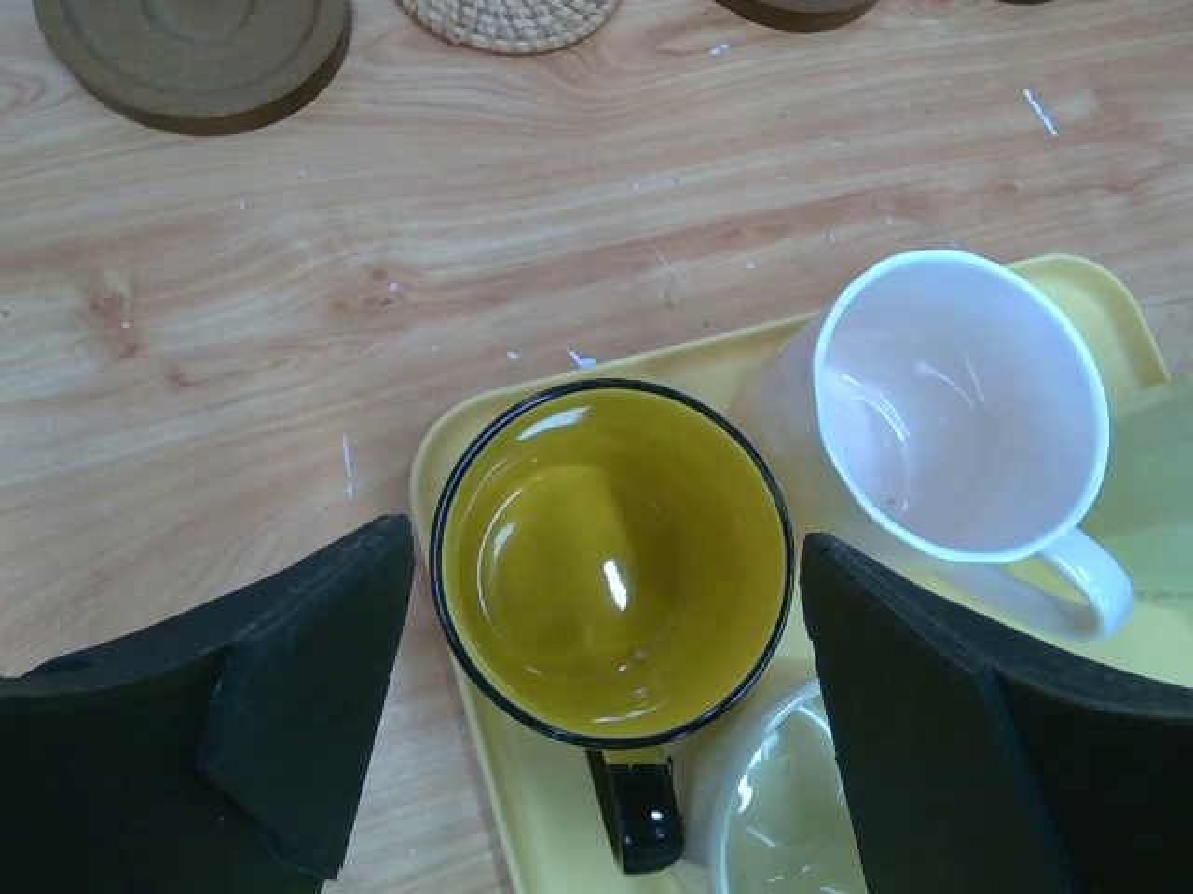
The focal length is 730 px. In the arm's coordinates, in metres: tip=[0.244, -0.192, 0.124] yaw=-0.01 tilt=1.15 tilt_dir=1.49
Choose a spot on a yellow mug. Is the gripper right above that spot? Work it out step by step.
Yellow mug: pixel (616, 557)
Spot straight below the gripper: (560, 587)
Error right in the picture: about 0.019 m
Error up in the picture: about 0.010 m
Picture right, in the arm's axes = (cos(yaw), sin(yaw)) = (cos(-0.01), sin(-0.01)) = (1.000, -0.010)
Picture up, in the arm's axes = (-sin(yaw), cos(yaw)) = (0.010, 1.000)
Move = error right * picture right + error up * picture up = 0.019 * (1.000, -0.010) + 0.010 * (0.010, 1.000) = (0.019, 0.010) m
Goal = tip + move = (0.244, -0.192) + (0.019, 0.010) = (0.263, -0.182) m
Length of the move = sqrt(0.019^2 + 0.010^2) = 0.021 m
Lined up (within 0.02 m)? 0.021 >= 0.02, so no
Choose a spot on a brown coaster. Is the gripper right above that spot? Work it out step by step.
Brown coaster: pixel (183, 66)
Spot straight below the gripper: (560, 587)
Error right in the picture: about -0.148 m
Error up in the picture: about 0.185 m
Picture right, in the arm's axes = (cos(yaw), sin(yaw)) = (cos(-0.01), sin(-0.01)) = (1.000, -0.010)
Picture up, in the arm's axes = (-sin(yaw), cos(yaw)) = (0.010, 1.000)
Move = error right * picture right + error up * picture up = -0.148 * (1.000, -0.010) + 0.185 * (0.010, 1.000) = (-0.146, 0.186) m
Goal = tip + move = (0.244, -0.192) + (-0.146, 0.186) = (0.098, -0.006) m
Length of the move = sqrt((-0.146)^2 + 0.186^2) = 0.236 m
Lined up (within 0.02 m)? 0.236 >= 0.02, so no
